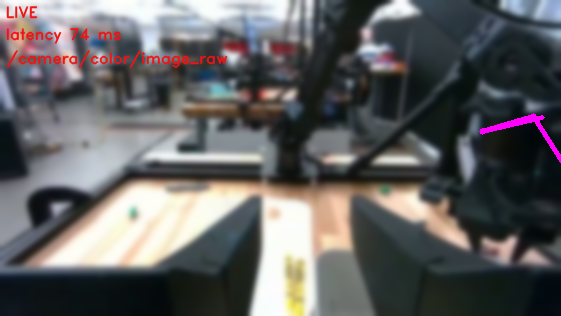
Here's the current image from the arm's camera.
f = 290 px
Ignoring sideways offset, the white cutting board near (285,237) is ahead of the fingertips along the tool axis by 24 centimetres.
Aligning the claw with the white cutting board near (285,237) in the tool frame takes 1 centimetre to the left and 18 centimetres down.
